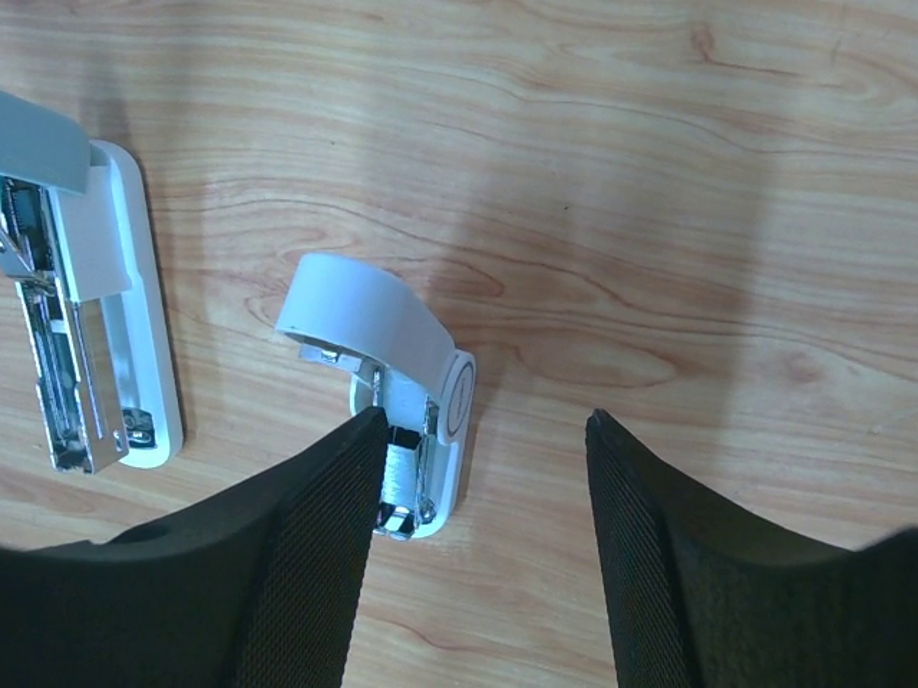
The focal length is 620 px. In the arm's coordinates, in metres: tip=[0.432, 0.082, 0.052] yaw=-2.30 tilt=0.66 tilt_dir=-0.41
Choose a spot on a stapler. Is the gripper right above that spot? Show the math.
Stapler: pixel (60, 230)
Where the gripper would land: (513, 383)
Offset right in the image ≈ -0.119 m
Offset up in the image ≈ 0.044 m
Image right, in the arm's axes = (cos(yaw), sin(yaw)) = (cos(-2.30), sin(-2.30)) = (-0.666, -0.746)
Image up, in the arm's axes = (-sin(yaw), cos(yaw)) = (0.746, -0.666)
Move = offset right × image right + offset up × image up = -0.119 × (-0.666, -0.746) + 0.044 × (0.746, -0.666) = (0.112, 0.059) m
Target = tip + move = (0.432, 0.082) + (0.112, 0.059) = (0.544, 0.141) m
Length of the move = √(0.112² + 0.059²) = 0.127 m
Lined up (within 0.02 m)? 0.127 ≥ 0.02, so no
